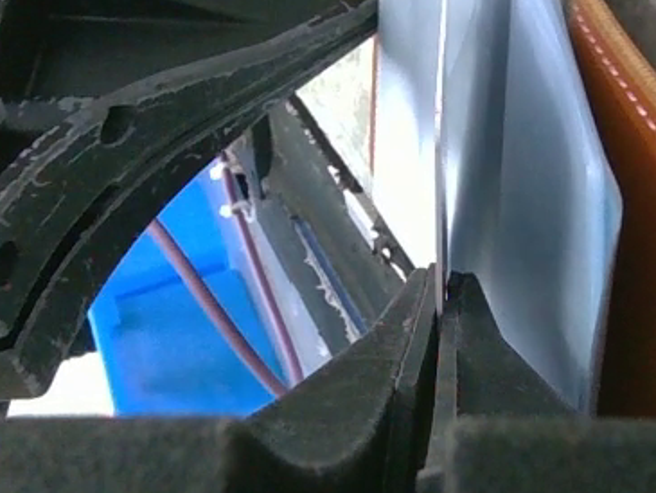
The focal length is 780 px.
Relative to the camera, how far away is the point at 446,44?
14.7 centimetres

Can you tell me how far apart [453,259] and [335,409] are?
7.9 cm

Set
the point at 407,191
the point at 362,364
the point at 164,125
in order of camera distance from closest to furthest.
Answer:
the point at 362,364 < the point at 164,125 < the point at 407,191

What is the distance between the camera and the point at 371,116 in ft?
0.748

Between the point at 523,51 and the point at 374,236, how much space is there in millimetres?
159

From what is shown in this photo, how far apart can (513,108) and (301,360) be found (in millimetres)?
353

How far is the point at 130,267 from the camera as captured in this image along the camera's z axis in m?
0.645

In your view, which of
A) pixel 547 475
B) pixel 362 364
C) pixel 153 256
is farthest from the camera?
pixel 153 256

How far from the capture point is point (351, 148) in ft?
0.916

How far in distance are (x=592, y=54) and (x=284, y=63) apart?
8.4 centimetres

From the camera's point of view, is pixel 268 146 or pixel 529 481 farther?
pixel 268 146

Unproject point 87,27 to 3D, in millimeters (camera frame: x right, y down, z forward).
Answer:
(-51, -47, 178)

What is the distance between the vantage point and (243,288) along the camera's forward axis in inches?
24.78

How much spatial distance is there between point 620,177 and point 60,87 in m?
0.114

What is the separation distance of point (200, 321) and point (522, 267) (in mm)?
500

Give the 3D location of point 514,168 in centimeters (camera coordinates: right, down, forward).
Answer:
(3.3, -1.4, 13.5)

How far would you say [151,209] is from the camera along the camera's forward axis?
0.180 m

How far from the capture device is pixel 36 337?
0.513 ft

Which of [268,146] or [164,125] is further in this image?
[268,146]

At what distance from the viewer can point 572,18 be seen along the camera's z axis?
11.4 centimetres

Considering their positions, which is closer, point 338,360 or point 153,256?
point 338,360

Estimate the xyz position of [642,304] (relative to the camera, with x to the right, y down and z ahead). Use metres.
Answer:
(0.048, 0.009, 0.115)

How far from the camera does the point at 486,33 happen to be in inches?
5.08
